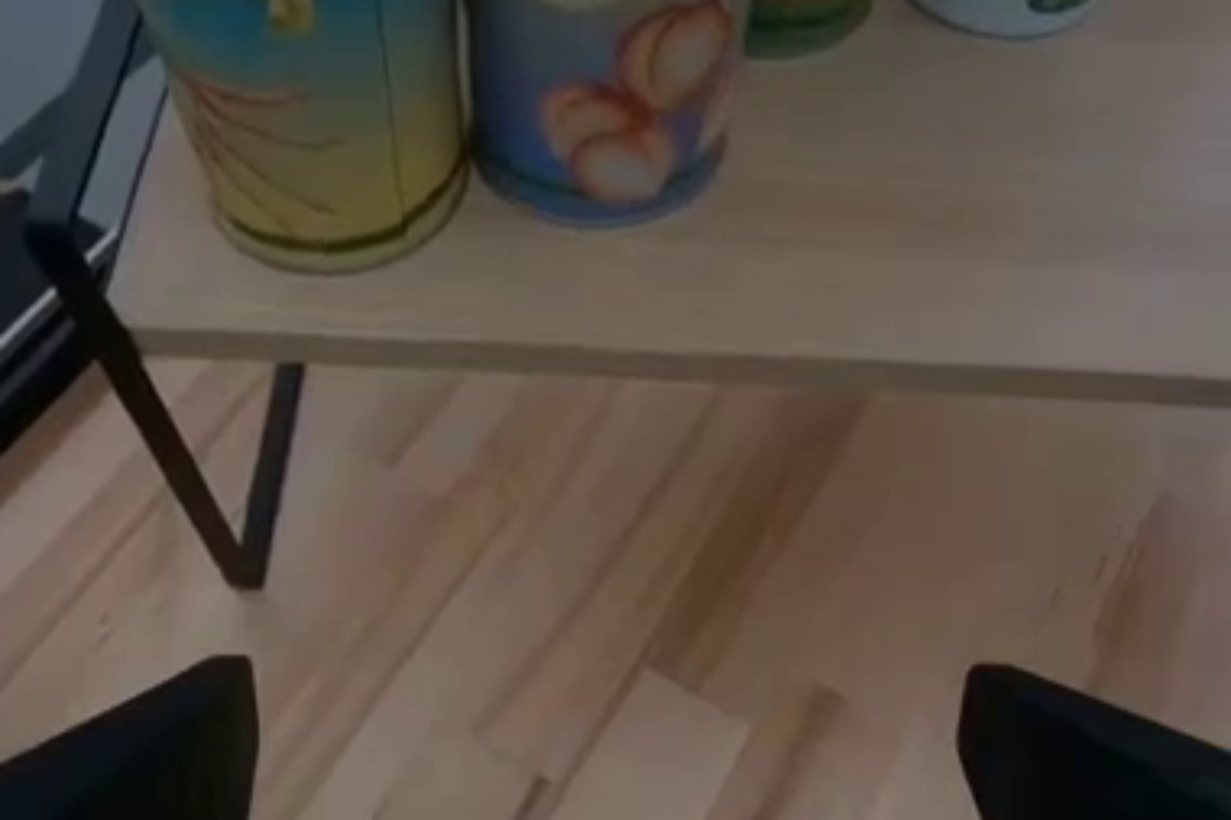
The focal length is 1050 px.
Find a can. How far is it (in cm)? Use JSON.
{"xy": [306, 30], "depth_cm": 19.7}
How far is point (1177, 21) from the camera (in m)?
0.298
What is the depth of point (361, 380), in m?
0.419
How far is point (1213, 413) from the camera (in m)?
0.413
